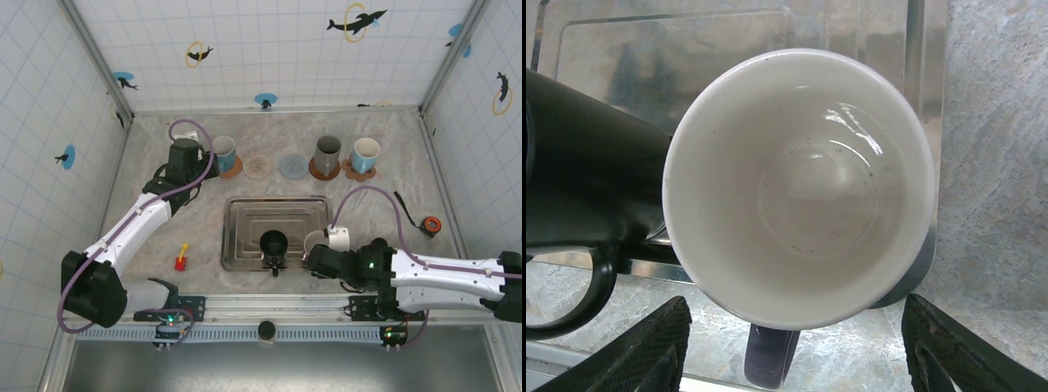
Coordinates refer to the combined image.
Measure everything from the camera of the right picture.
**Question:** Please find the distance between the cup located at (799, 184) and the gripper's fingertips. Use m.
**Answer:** Close to 0.085m.

